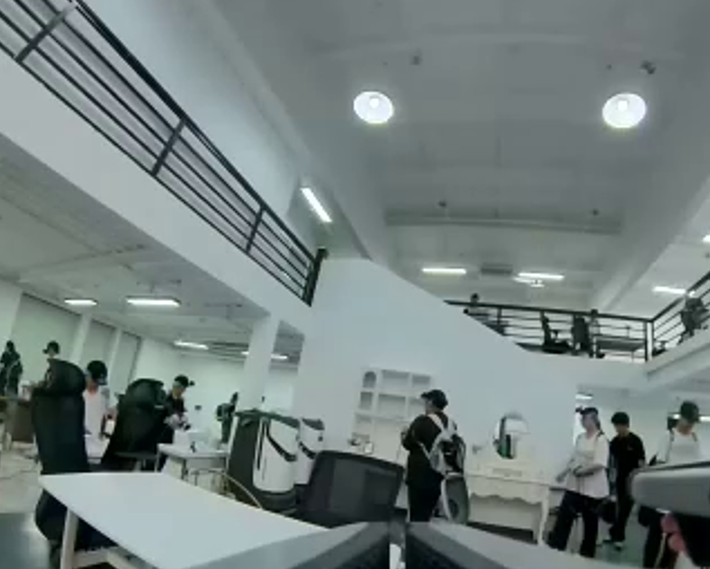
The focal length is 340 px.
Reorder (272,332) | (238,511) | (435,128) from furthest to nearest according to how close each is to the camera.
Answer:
(435,128) > (272,332) > (238,511)

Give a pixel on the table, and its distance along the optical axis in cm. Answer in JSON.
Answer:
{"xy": [175, 516], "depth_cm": 89.0}

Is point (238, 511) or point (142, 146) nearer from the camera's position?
point (238, 511)

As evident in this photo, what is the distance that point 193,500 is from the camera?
1.082 m

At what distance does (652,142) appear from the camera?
417.8cm

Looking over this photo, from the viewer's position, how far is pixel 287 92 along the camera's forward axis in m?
4.705

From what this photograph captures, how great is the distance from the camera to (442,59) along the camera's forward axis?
4.515 m

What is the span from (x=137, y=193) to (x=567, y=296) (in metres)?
9.718

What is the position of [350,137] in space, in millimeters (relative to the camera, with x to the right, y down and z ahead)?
(-112, -2803, 6371)

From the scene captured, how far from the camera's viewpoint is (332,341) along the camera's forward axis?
509.2 cm

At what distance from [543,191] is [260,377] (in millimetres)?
6095

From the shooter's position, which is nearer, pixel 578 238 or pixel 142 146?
pixel 142 146

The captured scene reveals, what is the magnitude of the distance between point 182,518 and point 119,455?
1037 mm

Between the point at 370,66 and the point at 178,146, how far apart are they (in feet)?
10.513

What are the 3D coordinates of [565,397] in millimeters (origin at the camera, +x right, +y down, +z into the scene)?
(2726, 1388, 3668)

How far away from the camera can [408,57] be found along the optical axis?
4641 millimetres

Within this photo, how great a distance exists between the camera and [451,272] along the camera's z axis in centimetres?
892.1

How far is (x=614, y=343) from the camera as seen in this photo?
5.024 metres
